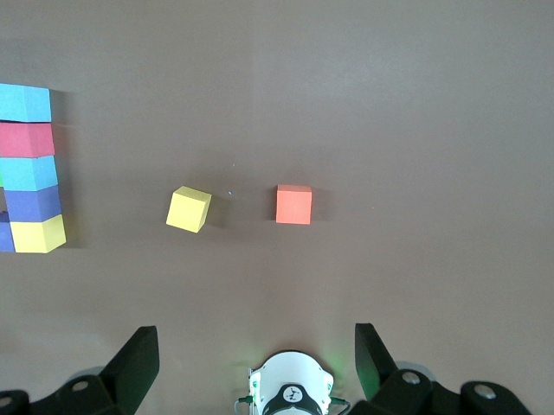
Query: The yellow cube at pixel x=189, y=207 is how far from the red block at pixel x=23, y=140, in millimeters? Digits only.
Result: 307
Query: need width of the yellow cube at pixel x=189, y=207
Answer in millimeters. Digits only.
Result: 64
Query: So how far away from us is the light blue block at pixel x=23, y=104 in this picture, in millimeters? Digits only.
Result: 560
